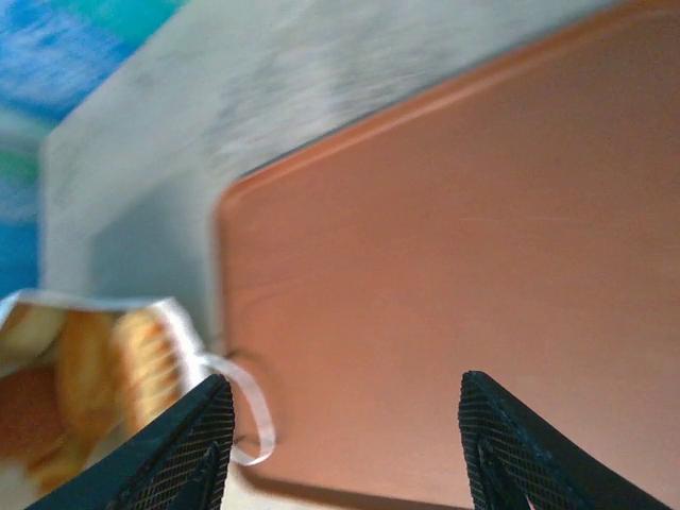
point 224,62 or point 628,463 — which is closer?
point 628,463

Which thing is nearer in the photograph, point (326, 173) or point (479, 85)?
point (479, 85)

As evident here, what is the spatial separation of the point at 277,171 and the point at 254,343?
0.499ft

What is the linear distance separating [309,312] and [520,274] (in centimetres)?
16.1

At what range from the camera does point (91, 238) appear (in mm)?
590

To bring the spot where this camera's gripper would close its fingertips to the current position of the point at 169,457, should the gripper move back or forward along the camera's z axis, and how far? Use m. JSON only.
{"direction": "back", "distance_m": 0.031}

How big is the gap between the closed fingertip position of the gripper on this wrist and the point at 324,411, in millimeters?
236

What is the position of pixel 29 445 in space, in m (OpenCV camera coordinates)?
(-0.309, 0.192, 0.409)

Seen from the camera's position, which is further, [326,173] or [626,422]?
[326,173]

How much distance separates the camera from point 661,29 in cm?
20.5

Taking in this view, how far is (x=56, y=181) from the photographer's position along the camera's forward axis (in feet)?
2.270

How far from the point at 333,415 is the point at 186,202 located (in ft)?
0.918

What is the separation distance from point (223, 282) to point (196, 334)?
0.071 m

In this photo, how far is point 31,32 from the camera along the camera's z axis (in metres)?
0.536

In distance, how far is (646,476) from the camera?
0.643 feet

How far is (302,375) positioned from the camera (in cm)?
33.0

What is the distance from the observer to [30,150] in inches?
30.28

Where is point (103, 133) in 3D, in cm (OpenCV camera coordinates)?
(-34.1, -17.2, 59.5)

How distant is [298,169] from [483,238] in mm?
169

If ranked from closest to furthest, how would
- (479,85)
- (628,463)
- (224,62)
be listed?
(628,463) < (479,85) < (224,62)

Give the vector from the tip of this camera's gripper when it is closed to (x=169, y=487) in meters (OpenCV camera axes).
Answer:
(-0.028, 0.004, -0.031)

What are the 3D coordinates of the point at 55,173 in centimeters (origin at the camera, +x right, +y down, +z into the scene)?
(-48.2, -13.4, 69.8)

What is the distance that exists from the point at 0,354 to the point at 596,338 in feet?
1.676

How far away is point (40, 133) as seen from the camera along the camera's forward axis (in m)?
0.757

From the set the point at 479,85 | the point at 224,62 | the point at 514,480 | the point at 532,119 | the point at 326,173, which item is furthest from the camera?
the point at 224,62

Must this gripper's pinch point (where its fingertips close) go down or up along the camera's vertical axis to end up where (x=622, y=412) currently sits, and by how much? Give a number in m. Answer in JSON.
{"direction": "down", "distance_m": 0.046}

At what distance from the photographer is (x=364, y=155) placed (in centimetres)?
31.0
